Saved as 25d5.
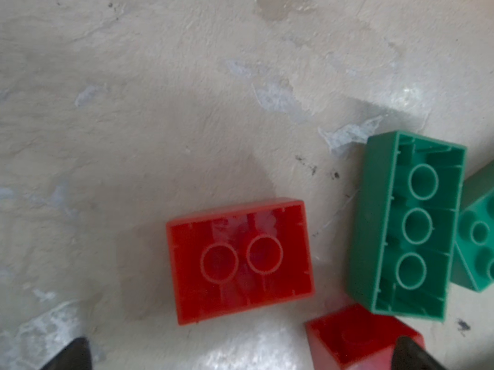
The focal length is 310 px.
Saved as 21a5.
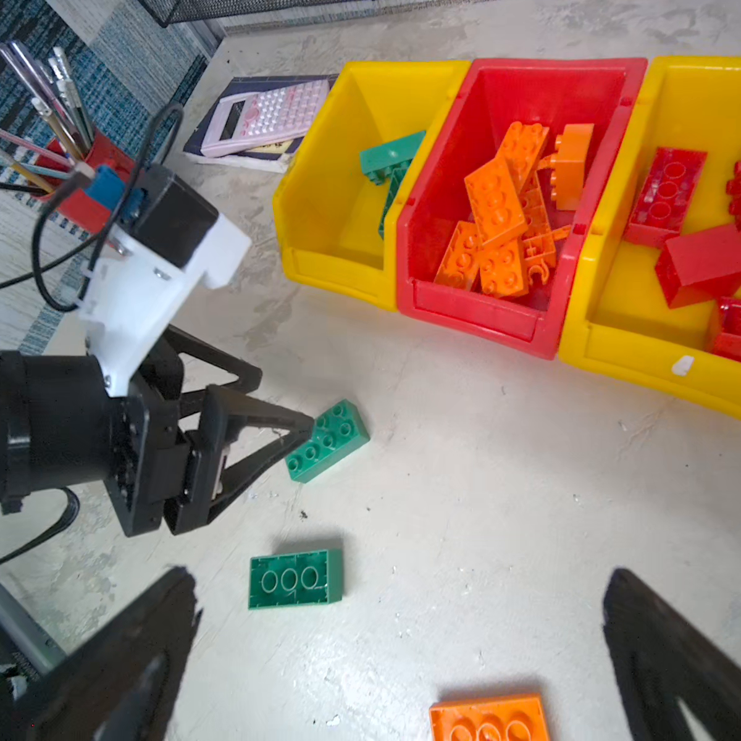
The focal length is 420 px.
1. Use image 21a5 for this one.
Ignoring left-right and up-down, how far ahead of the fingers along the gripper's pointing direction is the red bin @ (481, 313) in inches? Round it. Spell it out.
Eight inches.
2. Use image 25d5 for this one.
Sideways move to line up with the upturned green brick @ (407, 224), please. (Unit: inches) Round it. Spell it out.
Right three inches.
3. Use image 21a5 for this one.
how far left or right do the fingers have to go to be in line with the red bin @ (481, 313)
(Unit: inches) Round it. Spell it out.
Right two inches.
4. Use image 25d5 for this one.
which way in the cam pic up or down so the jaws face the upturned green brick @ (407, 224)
Up.
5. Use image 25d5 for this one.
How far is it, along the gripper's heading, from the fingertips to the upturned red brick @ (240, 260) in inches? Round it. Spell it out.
One inch.
